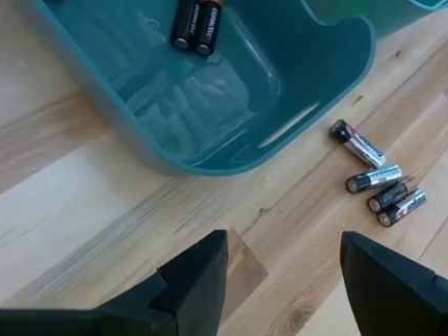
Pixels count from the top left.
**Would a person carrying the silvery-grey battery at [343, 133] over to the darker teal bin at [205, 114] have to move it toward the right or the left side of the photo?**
left

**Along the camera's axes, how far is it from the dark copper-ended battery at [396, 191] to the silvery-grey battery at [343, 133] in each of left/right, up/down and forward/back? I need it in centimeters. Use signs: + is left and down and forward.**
[4.5, -4.4, -1.1]

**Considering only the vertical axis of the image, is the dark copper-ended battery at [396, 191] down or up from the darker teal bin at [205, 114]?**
down

